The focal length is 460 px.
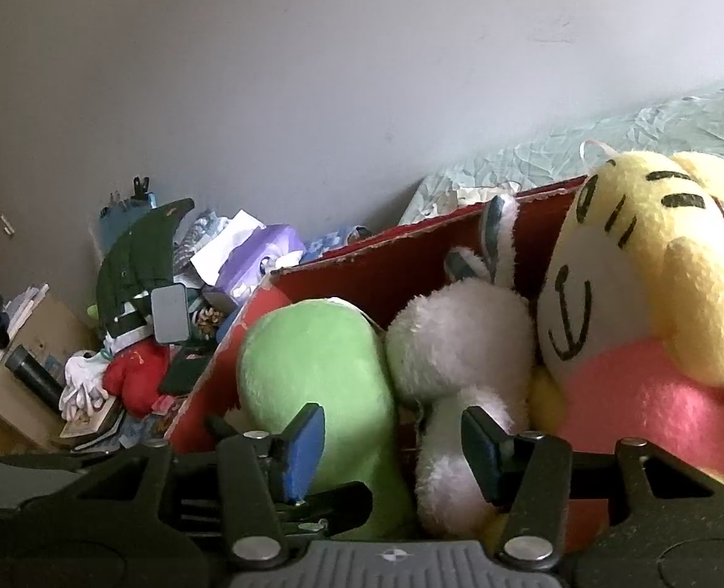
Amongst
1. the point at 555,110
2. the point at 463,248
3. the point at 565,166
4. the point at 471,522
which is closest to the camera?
the point at 471,522

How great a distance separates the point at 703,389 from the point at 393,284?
217mm

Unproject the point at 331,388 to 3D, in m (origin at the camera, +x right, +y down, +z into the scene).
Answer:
(-0.013, 0.039, 0.190)

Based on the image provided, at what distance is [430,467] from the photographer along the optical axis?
16.7 cm

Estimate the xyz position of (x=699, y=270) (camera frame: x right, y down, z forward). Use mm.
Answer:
(92, -7, 102)

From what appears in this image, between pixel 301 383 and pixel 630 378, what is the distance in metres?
0.13

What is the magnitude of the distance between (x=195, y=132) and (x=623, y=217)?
2.653 feet

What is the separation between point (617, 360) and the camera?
5.19 inches

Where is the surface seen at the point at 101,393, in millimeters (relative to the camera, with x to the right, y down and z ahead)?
(-450, 168, 688)

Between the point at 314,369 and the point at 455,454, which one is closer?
the point at 455,454

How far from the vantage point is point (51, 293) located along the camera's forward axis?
40.66 inches

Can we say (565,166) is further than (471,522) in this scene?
Yes

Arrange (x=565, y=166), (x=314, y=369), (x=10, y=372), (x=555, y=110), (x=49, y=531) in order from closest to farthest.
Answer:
(x=49, y=531) → (x=314, y=369) → (x=565, y=166) → (x=555, y=110) → (x=10, y=372)

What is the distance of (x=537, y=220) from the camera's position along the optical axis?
0.23m

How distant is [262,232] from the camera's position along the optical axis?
702mm

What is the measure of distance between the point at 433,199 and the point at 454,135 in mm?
112

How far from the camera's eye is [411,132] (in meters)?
0.65

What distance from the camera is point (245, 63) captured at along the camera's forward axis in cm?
65.7

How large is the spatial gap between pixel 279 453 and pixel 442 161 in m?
0.63

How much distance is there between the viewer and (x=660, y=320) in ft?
0.39

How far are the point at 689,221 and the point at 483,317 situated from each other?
0.10 meters

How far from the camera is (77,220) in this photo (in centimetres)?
111.0

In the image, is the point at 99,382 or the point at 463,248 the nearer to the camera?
the point at 463,248
